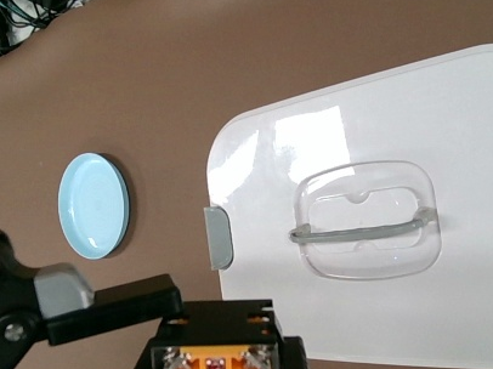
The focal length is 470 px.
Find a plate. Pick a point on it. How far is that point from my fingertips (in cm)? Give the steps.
Where the fingertips would meet: at (224, 361), depth ~ 16.4 cm
Plate: at (91, 191), depth ~ 82.1 cm
Forward = object depth - fingertip depth = 82.1 - 16.4 = 65.7 cm
Right of the fingertips ~ -27.6 cm
Down from the fingertips ~ -5.8 cm
Distance = sqrt(forward**2 + right**2 + down**2) = sqrt(65.7**2 + (-27.6)**2 + (-5.8)**2) = 71.5 cm
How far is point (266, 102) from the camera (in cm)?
62.1
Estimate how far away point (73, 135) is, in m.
0.857
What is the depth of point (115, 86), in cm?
78.8
